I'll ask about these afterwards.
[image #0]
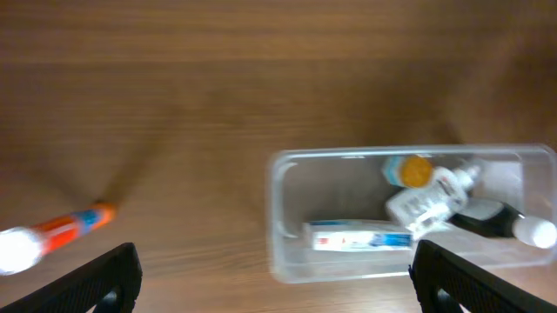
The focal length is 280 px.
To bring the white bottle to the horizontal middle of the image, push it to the left.
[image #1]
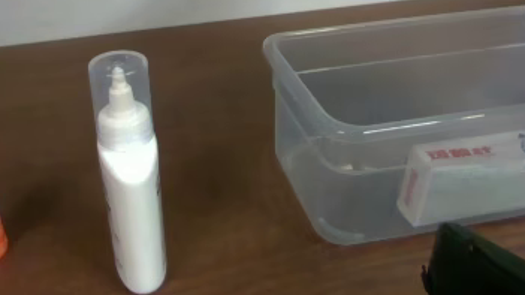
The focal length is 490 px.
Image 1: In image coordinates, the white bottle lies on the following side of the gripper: left.
